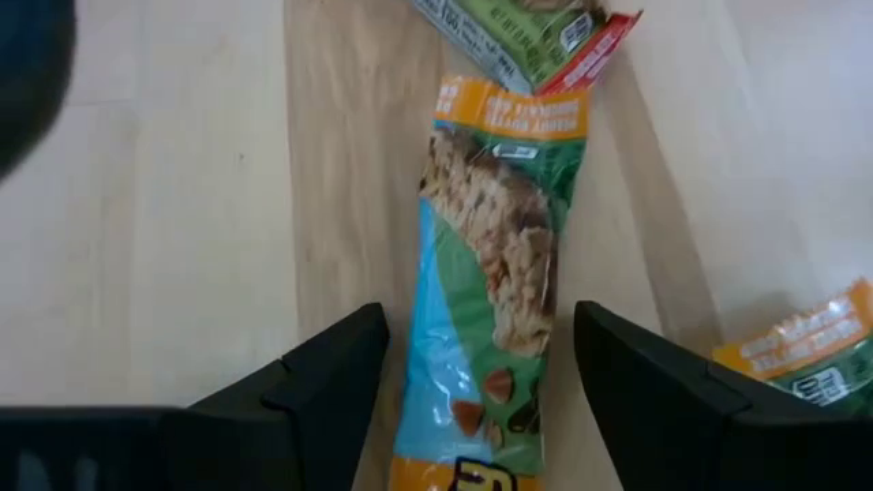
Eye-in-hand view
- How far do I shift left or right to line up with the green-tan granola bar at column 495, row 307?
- My estimate is 1 mm to the right.
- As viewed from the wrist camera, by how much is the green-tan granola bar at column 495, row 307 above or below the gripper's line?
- Moving 15 mm up aligns it.
